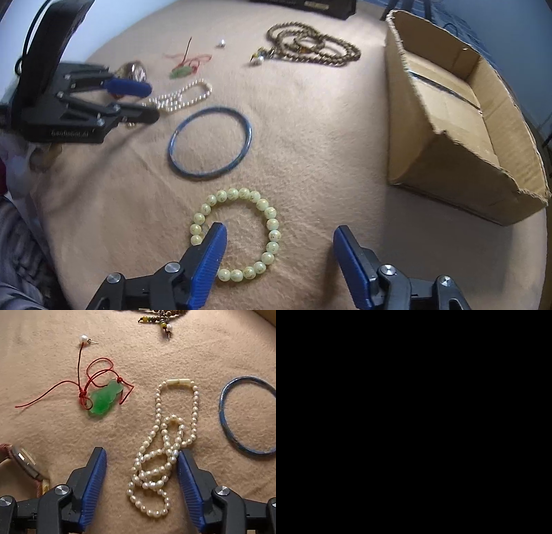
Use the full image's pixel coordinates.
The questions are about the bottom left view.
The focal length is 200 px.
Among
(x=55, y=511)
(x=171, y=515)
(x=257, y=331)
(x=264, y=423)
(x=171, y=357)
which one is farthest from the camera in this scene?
(x=257, y=331)

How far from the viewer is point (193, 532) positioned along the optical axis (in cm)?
10.5

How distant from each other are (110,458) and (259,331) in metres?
0.216

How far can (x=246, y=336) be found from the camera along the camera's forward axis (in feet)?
0.579

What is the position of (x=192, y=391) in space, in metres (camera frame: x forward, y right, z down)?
(0.146, 0.043, -0.023)

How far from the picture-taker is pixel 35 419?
0.137 m

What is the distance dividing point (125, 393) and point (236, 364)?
0.106 meters

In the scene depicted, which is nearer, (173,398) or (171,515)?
(171,515)

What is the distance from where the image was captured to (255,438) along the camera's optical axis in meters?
0.128

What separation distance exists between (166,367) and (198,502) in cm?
11.3

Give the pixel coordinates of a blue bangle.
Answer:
(254,416)

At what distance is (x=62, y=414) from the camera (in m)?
0.139

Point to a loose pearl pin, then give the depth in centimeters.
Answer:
(84, 340), 16.9 centimeters

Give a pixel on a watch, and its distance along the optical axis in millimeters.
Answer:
(12, 473), 119 millimeters

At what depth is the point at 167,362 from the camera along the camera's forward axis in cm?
15.9

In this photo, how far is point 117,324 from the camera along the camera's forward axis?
0.600 ft

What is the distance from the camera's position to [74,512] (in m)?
0.072

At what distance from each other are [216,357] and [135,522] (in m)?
0.150

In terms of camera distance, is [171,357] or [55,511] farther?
[171,357]

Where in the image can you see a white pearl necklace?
(164, 453)

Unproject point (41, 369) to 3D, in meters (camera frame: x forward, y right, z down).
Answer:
(0.159, -0.090, -0.047)
